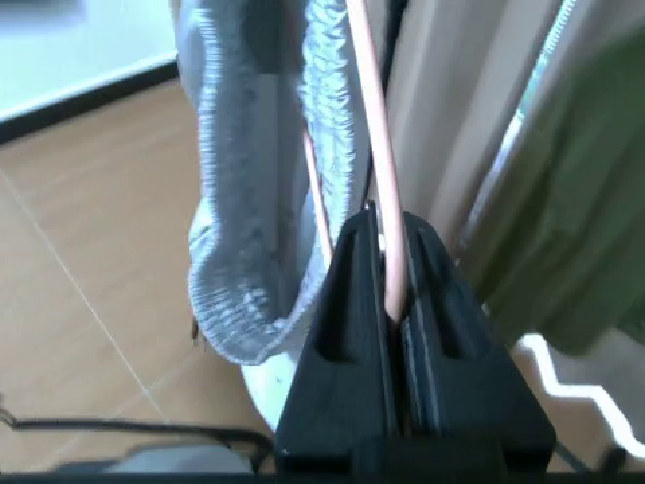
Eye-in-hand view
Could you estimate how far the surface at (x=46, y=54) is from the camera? 5.1 feet or so.
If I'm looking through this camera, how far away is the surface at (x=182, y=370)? Close to 3.6 feet.
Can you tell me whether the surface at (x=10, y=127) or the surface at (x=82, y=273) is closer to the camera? The surface at (x=82, y=273) is the nearer one.
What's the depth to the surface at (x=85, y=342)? I'd estimate 3.7 feet.
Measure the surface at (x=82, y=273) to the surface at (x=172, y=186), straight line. approx 1.2 feet
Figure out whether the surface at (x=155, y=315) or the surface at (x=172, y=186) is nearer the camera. The surface at (x=155, y=315) sits closer.
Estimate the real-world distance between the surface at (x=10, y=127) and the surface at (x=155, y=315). Roughly 3.0 feet.
